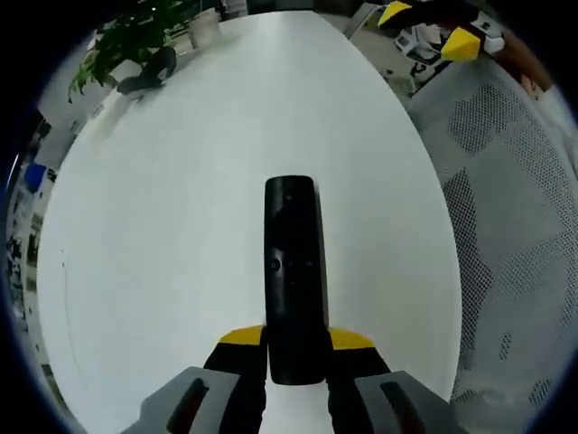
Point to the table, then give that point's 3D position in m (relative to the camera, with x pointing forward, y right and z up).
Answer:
(163, 226), at (0.162, -0.140, 0.004)

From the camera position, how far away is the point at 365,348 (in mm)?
80

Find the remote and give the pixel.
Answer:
(293, 271)

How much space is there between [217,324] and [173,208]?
0.400ft

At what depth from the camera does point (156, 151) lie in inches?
7.51

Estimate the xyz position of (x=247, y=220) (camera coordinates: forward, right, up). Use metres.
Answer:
(0.161, -0.044, 0.009)

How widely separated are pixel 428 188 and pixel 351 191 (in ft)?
0.293

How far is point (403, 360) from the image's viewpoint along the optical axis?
0.406ft

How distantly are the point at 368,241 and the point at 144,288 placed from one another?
0.226 meters

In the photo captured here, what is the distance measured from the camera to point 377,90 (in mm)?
210

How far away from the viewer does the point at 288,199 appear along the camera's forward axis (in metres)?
0.134

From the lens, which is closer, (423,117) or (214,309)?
(214,309)

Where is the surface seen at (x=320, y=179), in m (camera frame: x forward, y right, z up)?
(0.170, 0.020, 0.047)

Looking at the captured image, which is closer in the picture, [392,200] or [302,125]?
[392,200]

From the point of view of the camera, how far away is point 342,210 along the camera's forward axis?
162 mm

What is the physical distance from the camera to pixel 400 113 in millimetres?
195

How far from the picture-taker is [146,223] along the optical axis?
0.534 feet

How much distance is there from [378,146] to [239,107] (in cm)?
17.9
